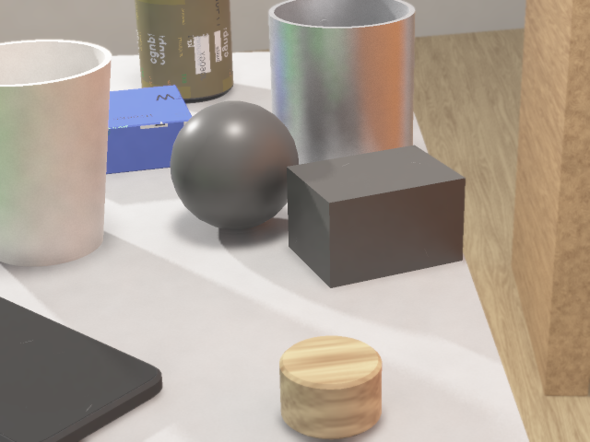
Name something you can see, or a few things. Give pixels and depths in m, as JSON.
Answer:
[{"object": "block", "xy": [375, 215], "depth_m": 0.538}, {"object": "ball", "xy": [232, 165], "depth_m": 0.568}]

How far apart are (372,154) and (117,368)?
7.35 inches

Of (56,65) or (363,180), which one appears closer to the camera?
(363,180)

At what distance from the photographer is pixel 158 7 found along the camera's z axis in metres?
0.783

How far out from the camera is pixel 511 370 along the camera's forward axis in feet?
6.865

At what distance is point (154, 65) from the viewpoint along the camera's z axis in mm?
803

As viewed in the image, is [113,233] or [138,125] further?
[138,125]

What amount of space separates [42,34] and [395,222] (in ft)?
11.819

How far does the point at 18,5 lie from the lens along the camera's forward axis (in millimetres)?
3915

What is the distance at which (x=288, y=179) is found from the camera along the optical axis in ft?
1.872

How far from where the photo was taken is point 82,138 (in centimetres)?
55.2

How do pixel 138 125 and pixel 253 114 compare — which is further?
pixel 138 125

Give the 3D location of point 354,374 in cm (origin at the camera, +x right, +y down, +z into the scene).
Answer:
(2.2, 5.6, 42.6)

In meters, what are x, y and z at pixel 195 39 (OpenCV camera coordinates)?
(-0.068, -0.124, 0.791)

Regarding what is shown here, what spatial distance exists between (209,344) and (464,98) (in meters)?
3.160

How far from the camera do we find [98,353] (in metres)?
0.476

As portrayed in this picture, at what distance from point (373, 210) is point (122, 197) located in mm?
178

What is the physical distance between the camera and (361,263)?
1.788ft
